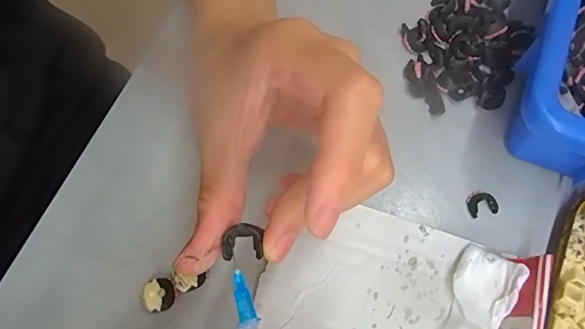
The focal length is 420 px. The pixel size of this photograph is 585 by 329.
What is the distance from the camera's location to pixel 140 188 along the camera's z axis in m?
0.243

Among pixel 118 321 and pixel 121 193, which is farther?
pixel 121 193

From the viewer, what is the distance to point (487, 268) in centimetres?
21.0

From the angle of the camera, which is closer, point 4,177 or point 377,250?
point 377,250

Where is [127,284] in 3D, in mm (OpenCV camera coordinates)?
(-86, 63, 225)

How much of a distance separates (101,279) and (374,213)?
14.9 cm

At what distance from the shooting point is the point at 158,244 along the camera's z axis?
232 mm

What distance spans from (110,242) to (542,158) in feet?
0.798

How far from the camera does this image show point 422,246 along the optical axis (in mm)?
222

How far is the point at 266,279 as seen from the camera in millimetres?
220

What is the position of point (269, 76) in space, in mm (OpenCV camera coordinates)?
(-8, -30, 146)

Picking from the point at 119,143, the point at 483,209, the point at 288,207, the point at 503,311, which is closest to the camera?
the point at 288,207

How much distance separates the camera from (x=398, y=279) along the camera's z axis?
0.713 ft

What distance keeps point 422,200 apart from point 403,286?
49mm

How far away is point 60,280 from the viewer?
0.225m

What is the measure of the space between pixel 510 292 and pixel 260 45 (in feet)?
0.549

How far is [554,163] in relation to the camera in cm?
22.7

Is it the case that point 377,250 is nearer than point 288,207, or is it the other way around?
point 288,207

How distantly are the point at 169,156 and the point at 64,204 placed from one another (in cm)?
6.2

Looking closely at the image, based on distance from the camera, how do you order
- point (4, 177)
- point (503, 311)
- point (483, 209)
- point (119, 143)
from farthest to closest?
1. point (4, 177)
2. point (119, 143)
3. point (483, 209)
4. point (503, 311)

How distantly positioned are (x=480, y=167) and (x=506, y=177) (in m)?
0.016

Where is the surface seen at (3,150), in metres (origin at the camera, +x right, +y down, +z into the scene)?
(-0.197, -0.009, 0.305)

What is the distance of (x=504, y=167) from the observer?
0.777 feet
